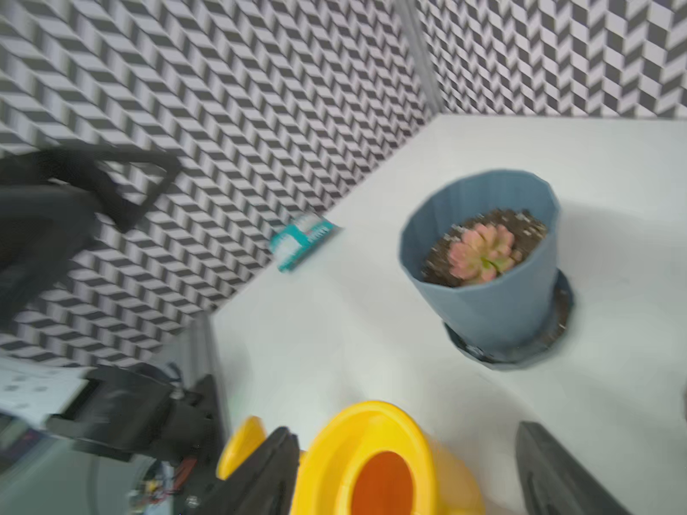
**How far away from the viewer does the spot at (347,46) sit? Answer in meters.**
0.65

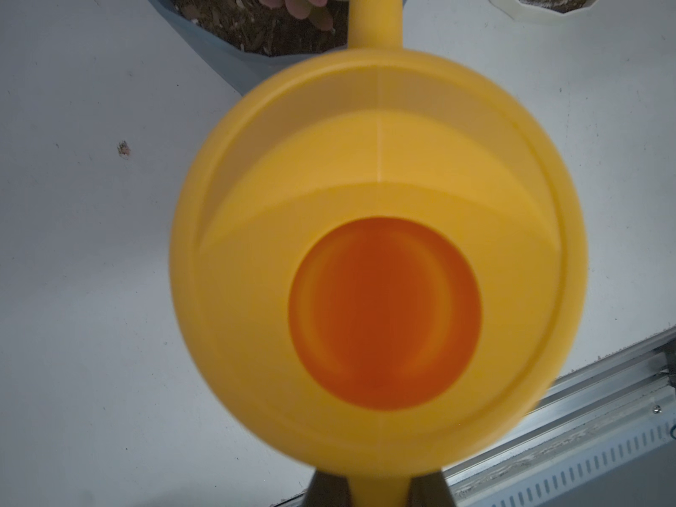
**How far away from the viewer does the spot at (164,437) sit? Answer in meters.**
0.27

